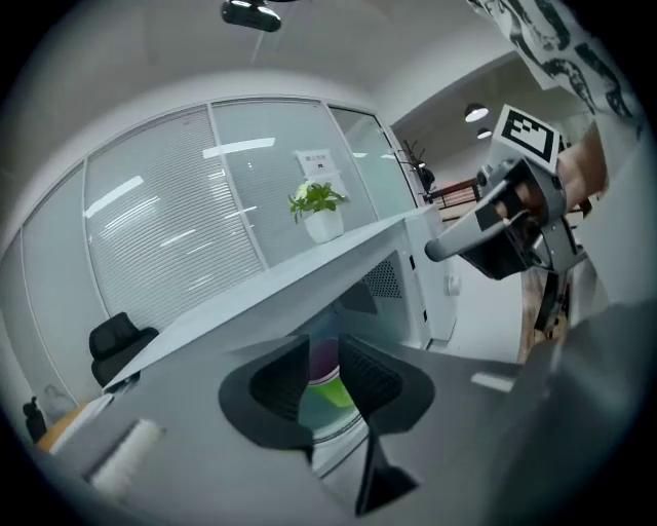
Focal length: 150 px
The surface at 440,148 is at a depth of 1.80 m.
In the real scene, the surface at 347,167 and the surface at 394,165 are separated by 0.97 m, point to point.
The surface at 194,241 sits 0.72 m from the camera.
